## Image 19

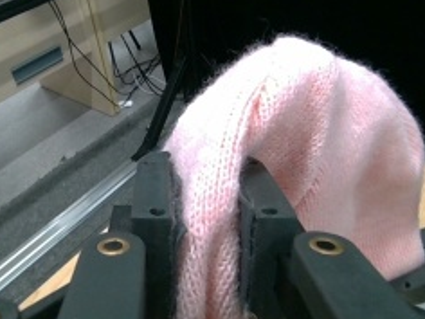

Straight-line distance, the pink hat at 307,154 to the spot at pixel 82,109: six feet.
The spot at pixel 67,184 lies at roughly five feet from the camera.
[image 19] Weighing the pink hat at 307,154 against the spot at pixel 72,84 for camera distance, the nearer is the pink hat at 307,154.
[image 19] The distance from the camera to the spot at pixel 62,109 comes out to six feet.
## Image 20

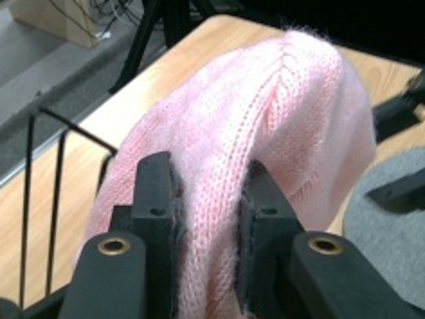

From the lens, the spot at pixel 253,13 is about five feet away.
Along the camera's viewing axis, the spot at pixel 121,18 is six feet out.
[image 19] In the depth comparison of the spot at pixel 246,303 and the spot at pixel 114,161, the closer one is the spot at pixel 246,303.
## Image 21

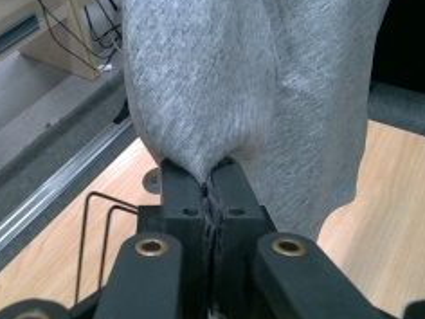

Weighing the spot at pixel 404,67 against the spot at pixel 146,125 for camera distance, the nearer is the spot at pixel 146,125.
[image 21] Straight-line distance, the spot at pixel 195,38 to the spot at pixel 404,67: five feet.
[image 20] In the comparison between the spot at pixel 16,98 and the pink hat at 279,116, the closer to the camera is the pink hat at 279,116.
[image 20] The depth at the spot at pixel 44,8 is five feet.
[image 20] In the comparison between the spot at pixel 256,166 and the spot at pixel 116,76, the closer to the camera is the spot at pixel 256,166.
